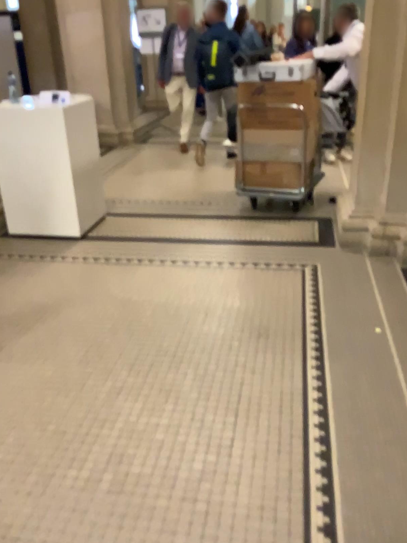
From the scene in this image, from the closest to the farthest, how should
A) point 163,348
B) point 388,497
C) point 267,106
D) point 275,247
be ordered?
1. point 388,497
2. point 163,348
3. point 275,247
4. point 267,106

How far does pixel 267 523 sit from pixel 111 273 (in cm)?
220

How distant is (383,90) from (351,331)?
1.64m

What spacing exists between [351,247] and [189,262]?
1.18 m

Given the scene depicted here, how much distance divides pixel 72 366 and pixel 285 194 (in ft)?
8.45

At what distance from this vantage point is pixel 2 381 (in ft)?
8.05

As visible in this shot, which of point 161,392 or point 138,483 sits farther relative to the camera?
point 161,392

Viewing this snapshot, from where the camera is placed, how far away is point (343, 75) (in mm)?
4431

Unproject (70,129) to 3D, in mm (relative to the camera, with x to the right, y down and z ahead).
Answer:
(-972, -1042, 3924)

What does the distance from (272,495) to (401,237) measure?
2249mm

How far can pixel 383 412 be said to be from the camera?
7.13 feet

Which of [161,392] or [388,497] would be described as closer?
[388,497]

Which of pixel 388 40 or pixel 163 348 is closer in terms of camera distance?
pixel 163 348

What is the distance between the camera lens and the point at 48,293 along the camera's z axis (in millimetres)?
3308

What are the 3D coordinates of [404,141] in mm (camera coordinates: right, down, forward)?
(1294, -837, 3442)

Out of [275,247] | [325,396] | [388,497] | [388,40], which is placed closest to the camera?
[388,497]

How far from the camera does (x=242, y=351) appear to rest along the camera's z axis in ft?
8.62

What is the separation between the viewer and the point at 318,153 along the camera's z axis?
181 inches

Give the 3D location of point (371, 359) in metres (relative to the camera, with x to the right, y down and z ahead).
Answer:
(0.80, 0.42, 2.53)

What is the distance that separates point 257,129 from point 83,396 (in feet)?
9.18

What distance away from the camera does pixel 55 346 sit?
272 centimetres

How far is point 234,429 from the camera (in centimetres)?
211

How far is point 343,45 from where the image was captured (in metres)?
4.28
